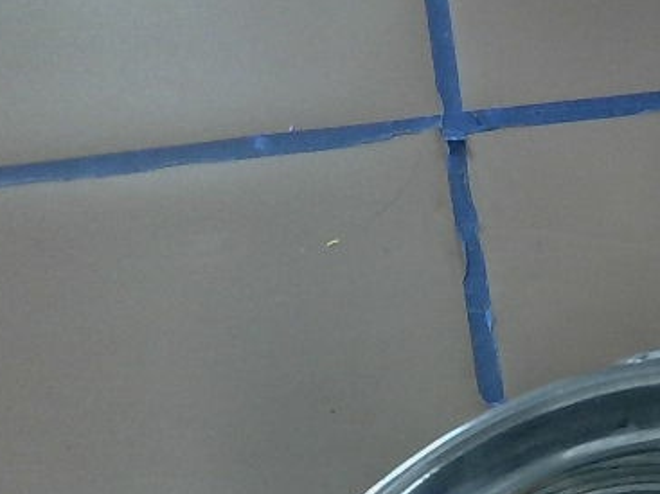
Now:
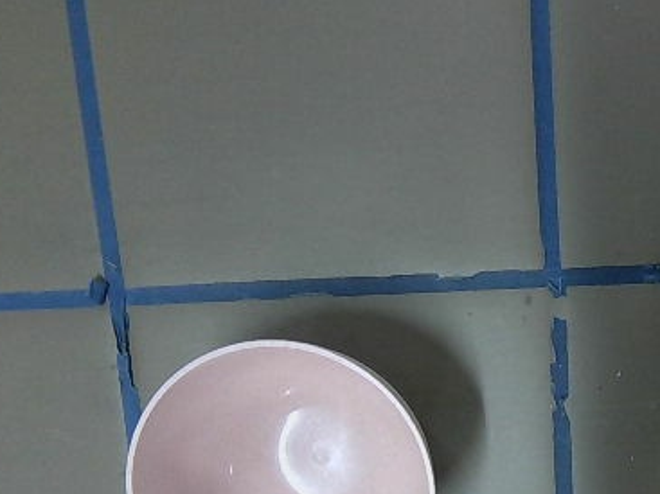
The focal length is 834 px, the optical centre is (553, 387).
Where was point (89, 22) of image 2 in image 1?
out of view
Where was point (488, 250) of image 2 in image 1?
out of view
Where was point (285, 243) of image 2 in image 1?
out of view
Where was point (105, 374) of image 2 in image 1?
out of view
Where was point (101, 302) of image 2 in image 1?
out of view
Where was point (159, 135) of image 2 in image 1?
out of view
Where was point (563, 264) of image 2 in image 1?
out of view
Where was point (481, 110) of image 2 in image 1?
out of view
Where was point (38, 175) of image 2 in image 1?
out of view
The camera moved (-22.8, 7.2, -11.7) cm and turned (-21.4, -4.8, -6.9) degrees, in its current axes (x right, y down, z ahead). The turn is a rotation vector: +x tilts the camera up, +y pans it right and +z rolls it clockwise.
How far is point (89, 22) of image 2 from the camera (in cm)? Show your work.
In image 1: out of view, so can't triangulate
Estimated depth ≈ 42.7 cm
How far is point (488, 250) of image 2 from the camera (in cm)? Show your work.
In image 1: out of view, so can't triangulate
Estimated depth ≈ 44.6 cm
